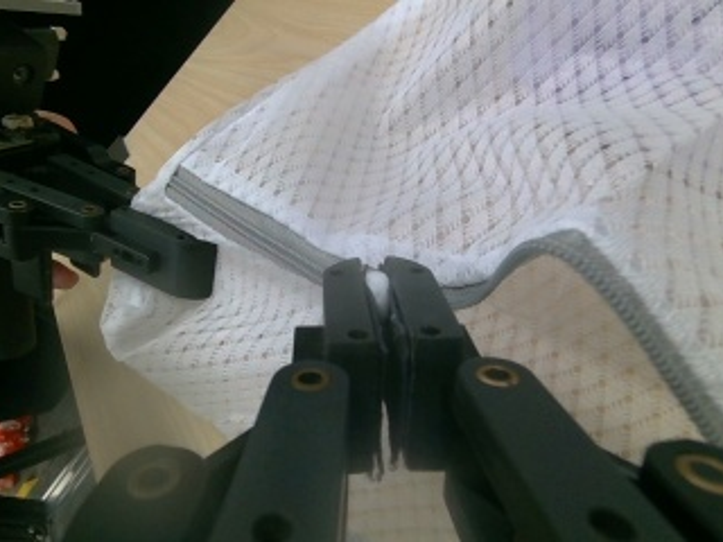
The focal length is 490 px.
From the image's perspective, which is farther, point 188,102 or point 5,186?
point 188,102

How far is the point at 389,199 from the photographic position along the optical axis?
0.18m

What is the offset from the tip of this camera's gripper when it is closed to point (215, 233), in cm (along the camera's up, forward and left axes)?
(1.8, 3.8, 4.7)

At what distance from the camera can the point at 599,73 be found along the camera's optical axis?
16.2 cm

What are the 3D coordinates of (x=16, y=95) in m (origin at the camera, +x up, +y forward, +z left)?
(0.061, 0.162, 0.120)

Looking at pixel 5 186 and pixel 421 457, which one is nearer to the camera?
pixel 421 457

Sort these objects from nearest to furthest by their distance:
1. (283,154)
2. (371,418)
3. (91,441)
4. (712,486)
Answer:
1. (712,486)
2. (371,418)
3. (283,154)
4. (91,441)

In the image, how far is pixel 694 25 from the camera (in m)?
0.14

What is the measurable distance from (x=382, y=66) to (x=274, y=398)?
17.4 cm

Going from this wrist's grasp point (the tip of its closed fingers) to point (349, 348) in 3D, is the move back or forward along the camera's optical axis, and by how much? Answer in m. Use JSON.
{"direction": "back", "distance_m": 0.037}

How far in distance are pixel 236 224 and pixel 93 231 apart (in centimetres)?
4.4

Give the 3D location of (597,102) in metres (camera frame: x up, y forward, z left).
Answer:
(0.053, 0.159, -0.074)

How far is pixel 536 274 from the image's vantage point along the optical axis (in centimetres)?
15.1

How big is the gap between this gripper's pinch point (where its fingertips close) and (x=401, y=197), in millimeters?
79

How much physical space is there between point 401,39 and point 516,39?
5.0 centimetres

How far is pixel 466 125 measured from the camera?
0.18m

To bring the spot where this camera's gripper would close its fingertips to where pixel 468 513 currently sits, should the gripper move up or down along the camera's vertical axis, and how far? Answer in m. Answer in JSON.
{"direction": "down", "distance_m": 0.027}

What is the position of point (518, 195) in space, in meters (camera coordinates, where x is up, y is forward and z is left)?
(0.024, 0.160, -0.050)

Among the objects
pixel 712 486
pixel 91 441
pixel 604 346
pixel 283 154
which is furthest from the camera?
pixel 91 441

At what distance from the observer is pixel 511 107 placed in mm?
177

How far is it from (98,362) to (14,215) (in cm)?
17.6

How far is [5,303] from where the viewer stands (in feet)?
0.65

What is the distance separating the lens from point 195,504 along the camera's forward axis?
0.05 m

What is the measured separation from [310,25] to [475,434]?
0.32m

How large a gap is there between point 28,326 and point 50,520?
1.41 m

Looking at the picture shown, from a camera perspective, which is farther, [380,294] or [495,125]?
[495,125]

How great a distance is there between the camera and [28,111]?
0.17 meters
